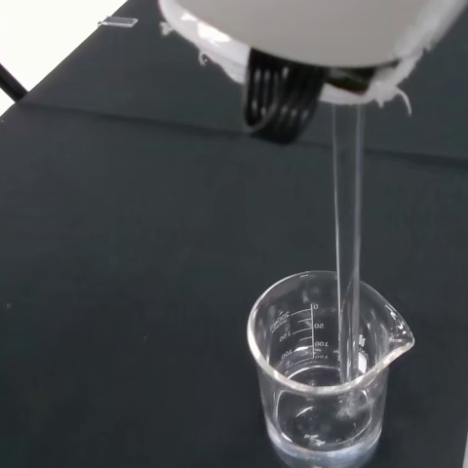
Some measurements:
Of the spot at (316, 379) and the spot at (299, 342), the spot at (316, 379) is lower.
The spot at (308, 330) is 0.056 m above the work surface.
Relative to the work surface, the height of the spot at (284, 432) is 0.044 m.
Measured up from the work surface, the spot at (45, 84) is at 0.000 m.
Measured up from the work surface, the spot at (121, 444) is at 0.000 m.
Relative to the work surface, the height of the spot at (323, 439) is 0.048 m.
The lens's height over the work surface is 0.320 m.
